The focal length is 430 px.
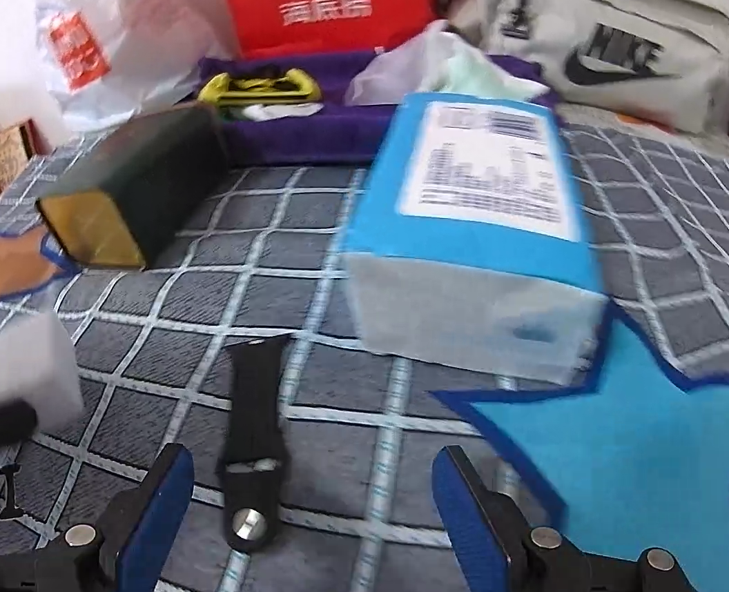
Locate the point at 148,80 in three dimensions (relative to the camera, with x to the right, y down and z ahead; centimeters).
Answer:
(-23.8, -25.9, 40.2)

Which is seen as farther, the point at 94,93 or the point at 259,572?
the point at 94,93

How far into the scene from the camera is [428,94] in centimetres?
23.0

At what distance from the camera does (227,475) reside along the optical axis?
13.8 cm

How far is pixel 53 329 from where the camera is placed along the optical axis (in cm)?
14.6

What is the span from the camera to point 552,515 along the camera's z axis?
12.0 centimetres

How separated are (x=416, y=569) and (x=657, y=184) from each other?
1.020 feet

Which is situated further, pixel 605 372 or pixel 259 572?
pixel 605 372

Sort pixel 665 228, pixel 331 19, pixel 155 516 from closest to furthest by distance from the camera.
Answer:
pixel 155 516 → pixel 665 228 → pixel 331 19

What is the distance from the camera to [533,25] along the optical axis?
1.146ft

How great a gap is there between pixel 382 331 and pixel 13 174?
95.1 centimetres

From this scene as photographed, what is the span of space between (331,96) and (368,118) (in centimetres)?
15.3

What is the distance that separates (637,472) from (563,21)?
41.5 cm

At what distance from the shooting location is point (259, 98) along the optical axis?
338mm

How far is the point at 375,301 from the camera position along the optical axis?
0.151 metres

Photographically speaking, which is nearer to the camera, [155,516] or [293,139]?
[155,516]

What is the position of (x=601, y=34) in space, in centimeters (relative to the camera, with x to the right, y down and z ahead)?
(24.7, -27.0, 32.3)

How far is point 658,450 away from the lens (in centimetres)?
12.7

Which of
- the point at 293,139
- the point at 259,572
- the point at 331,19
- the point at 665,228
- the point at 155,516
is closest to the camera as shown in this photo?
the point at 155,516

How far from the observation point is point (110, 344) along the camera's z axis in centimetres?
18.9

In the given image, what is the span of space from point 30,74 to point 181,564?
0.900m

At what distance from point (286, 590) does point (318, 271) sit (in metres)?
0.147

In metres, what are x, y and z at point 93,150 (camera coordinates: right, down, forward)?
(-0.179, -0.105, 0.236)
